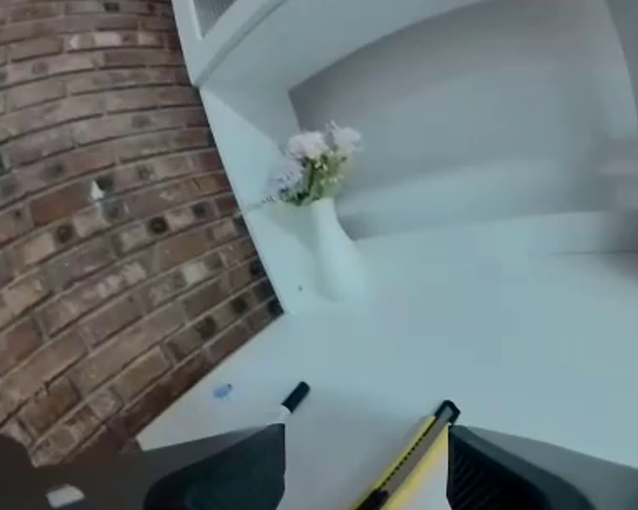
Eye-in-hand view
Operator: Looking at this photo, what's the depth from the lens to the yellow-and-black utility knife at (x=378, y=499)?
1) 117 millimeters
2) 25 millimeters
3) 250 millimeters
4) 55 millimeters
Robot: 1) 117 millimeters
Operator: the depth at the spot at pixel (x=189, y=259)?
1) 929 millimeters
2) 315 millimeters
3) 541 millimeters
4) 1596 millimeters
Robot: 3) 541 millimeters
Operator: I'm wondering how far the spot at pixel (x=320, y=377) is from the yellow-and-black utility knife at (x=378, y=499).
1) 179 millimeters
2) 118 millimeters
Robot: 1) 179 millimeters
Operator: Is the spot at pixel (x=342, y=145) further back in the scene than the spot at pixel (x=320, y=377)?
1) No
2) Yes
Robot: 2) Yes
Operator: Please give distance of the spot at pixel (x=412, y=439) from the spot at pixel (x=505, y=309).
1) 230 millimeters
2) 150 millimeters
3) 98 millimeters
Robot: 1) 230 millimeters
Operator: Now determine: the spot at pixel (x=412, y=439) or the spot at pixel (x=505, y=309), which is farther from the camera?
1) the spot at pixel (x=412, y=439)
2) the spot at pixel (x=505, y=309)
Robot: 2) the spot at pixel (x=505, y=309)
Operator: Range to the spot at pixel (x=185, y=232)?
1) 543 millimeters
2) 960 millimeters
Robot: 1) 543 millimeters
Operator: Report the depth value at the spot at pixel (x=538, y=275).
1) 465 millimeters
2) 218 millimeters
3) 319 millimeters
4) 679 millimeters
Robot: 3) 319 millimeters
